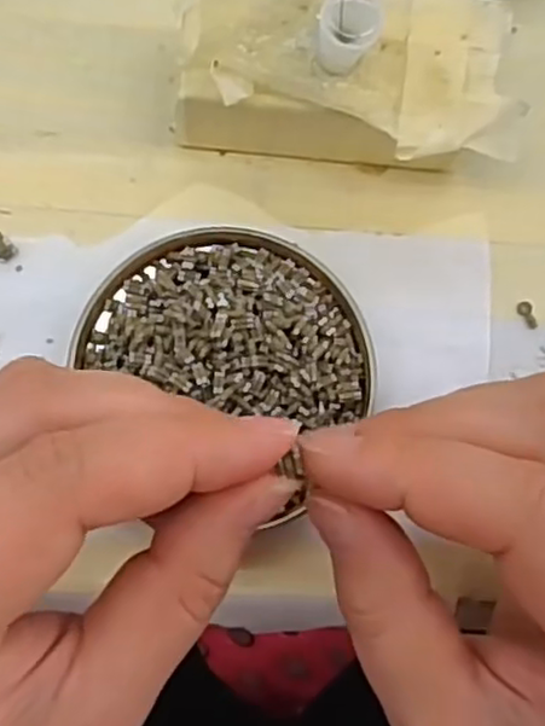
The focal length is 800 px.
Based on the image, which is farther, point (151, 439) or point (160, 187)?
point (160, 187)

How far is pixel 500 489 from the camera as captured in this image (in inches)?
5.40

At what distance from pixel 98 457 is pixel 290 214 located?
118 mm

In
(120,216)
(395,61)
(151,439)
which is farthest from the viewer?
(120,216)

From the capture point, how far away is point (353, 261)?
223 millimetres

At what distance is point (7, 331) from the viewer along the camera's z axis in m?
0.215

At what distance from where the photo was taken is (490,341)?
22.6 centimetres

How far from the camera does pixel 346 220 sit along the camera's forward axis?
8.89 inches

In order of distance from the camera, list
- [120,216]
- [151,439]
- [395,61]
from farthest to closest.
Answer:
[120,216], [395,61], [151,439]

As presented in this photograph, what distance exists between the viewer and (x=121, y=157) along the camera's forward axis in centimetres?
22.4

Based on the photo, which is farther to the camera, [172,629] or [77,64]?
[77,64]

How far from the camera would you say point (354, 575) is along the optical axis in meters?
0.155

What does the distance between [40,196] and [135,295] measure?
0.131 ft

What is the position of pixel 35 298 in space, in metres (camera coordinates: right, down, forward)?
(-0.065, -0.017, 0.217)

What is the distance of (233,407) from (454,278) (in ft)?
0.242

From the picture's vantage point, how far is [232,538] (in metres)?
0.147

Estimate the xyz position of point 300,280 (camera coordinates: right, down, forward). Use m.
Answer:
(0.008, -0.022, 0.218)

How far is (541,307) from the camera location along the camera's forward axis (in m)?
0.228

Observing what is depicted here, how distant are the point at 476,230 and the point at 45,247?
12.1 cm

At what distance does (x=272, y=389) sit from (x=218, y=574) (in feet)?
0.236

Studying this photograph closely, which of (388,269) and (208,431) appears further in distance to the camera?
(388,269)

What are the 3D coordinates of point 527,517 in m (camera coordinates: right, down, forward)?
(0.043, 0.027, 0.135)
